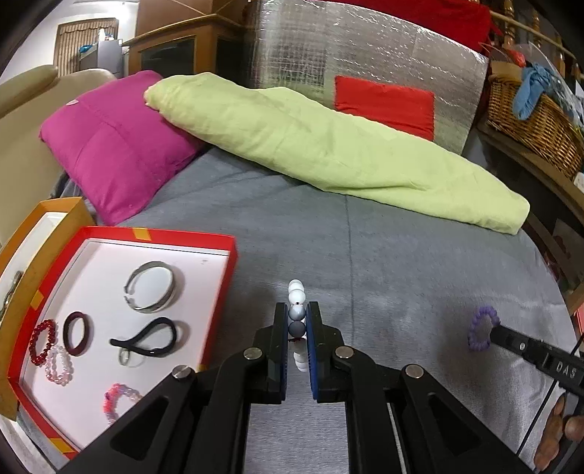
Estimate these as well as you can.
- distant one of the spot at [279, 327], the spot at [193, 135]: the spot at [193, 135]
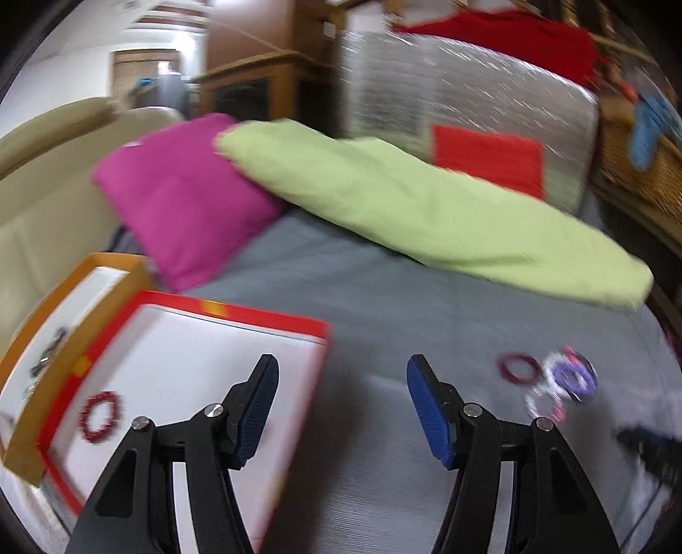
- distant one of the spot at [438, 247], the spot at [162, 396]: the spot at [438, 247]
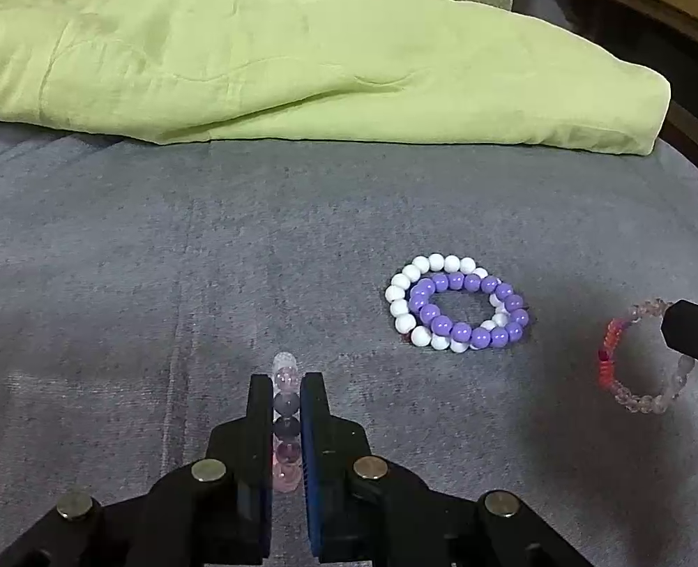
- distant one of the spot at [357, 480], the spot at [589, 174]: the spot at [589, 174]
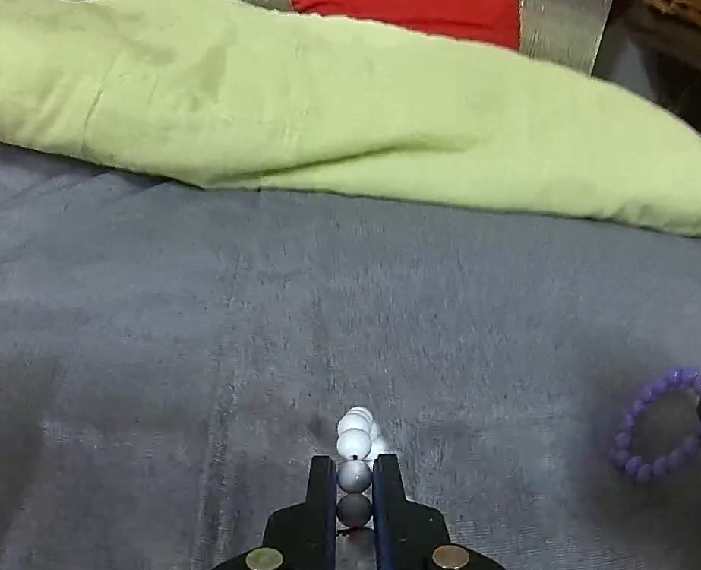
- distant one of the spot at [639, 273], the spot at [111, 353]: the spot at [639, 273]
